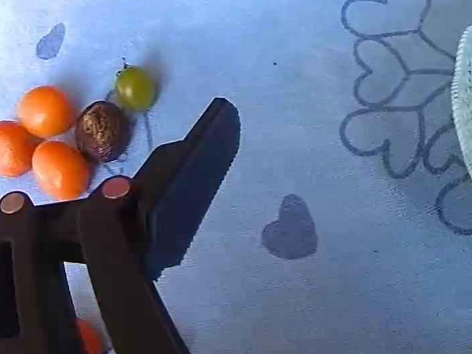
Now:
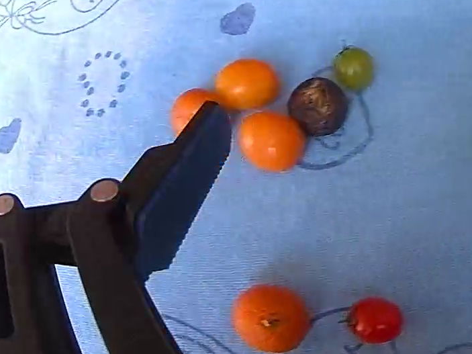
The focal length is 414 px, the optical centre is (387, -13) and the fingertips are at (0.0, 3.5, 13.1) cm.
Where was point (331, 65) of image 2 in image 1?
[115, 86]
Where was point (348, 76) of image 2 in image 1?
[127, 97]
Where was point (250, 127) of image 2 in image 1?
[39, 158]
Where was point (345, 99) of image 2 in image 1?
[128, 121]
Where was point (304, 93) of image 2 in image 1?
[83, 119]
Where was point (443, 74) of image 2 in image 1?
[230, 86]
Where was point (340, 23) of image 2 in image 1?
[138, 36]
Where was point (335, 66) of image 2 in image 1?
[117, 87]
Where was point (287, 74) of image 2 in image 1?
[81, 98]
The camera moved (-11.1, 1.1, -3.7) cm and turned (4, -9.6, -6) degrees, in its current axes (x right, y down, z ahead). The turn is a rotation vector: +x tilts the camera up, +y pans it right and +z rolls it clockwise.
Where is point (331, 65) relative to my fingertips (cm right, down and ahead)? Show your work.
Same point in image 1: (115, 86)
Lens distortion: too large to triangulate
Estimated depth ~ 30.7 cm
Right of the camera = (x - centre x) * depth / focal length = (331 - 387) * 30.7 / 414 = -4.2 cm
Down from the camera = (y - centre y) * depth / focal length = (65 - (-13)) * 30.7 / 414 = 5.8 cm
From the fingertips = (right, down, depth) - fingertips = (-4.2, 5.8, 30.7) - (0.0, 3.5, 13.1) = (-4.2, 2.3, 17.6) cm
Between the fingers? no
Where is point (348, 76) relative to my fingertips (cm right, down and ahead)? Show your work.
Same point in image 1: (127, 97)
Lens distortion: too large to triangulate
Estimated depth ~ 28.0 cm
Right of the camera = (x - centre x) * depth / focal length = (348 - 387) * 28.0 / 414 = -2.6 cm
Down from the camera = (y - centre y) * depth / focal length = (76 - (-13)) * 28.0 / 414 = 6.0 cm
From the fingertips = (right, down, depth) - fingertips = (-2.6, 6.0, 28.0) - (0.0, 3.5, 13.1) = (-2.6, 2.5, 14.9) cm
Between the fingers? no
